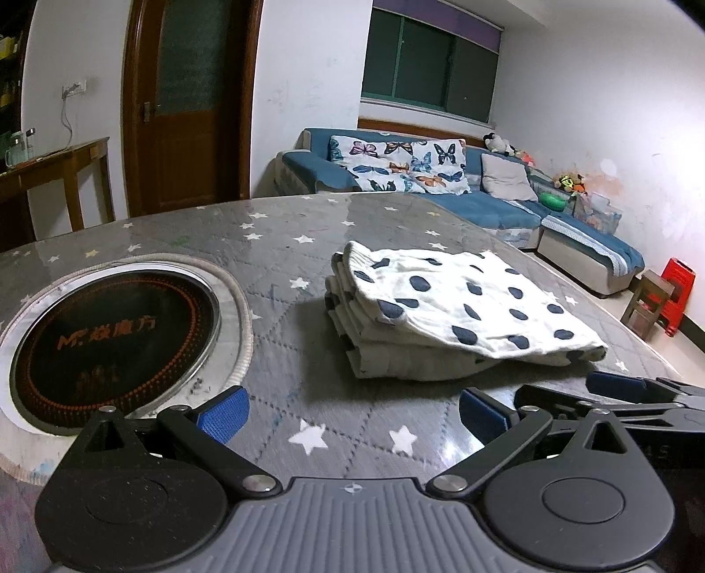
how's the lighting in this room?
bright and fairly even
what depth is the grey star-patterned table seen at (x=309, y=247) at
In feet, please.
1.4
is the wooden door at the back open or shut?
it looks shut
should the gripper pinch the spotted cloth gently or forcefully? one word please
gently
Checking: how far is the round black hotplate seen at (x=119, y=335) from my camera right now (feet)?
0.8
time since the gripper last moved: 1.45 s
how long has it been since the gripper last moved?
it's been 1.45 s since the gripper last moved.
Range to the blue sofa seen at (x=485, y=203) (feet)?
7.2
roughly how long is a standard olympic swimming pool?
about 50 metres
